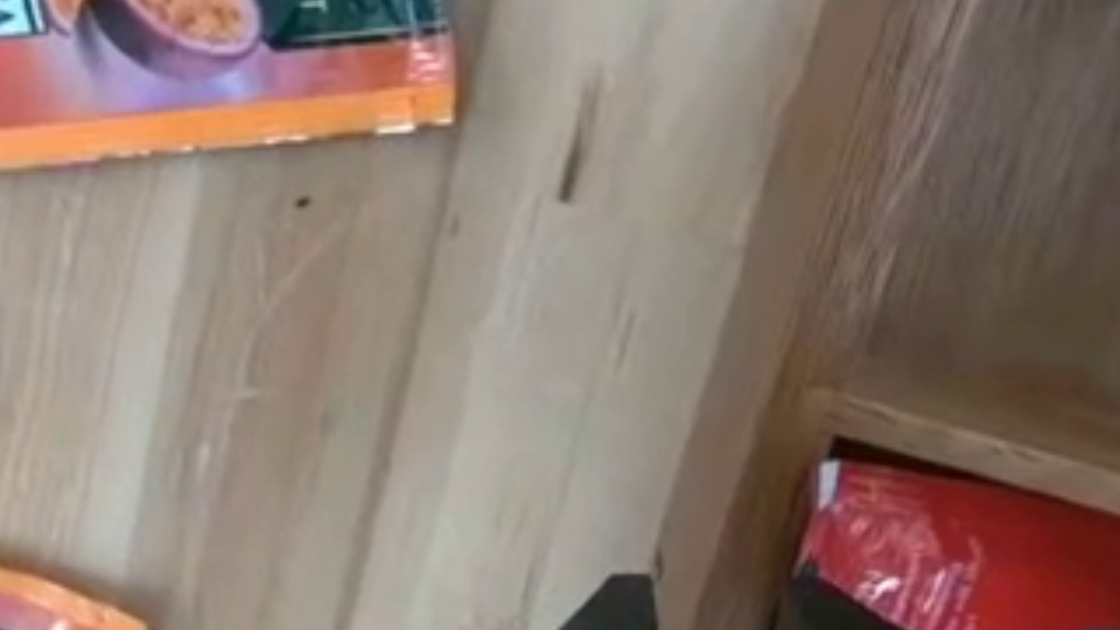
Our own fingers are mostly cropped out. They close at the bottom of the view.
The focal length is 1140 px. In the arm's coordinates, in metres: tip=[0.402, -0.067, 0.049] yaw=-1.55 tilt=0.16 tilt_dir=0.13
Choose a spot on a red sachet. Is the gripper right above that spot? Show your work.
Red sachet: at (992, 624)
Spot straight below the gripper: (710, 581)
Gap right in the picture ≈ 0.032 m
Gap up in the picture ≈ -0.007 m
Picture right, in the arm's axes = (cos(yaw), sin(yaw)) = (cos(-1.55), sin(-1.55)) = (0.021, -1.000)
Picture up, in the arm's axes = (-sin(yaw), cos(yaw)) = (1.000, 0.021)
Move = gap right × picture right + gap up × picture up = 0.032 × (0.021, -1.000) + (-0.007) × (1.000, 0.021) = (-0.006, -0.032) m
New position = tip + move = (0.402, -0.067) + (-0.006, -0.032) = (0.396, -0.099) m
Length of the move = √((-0.006)² + (-0.032)²) = 0.033 m
Lined up (within 0.02 m)? 0.033 ≥ 0.02, so no
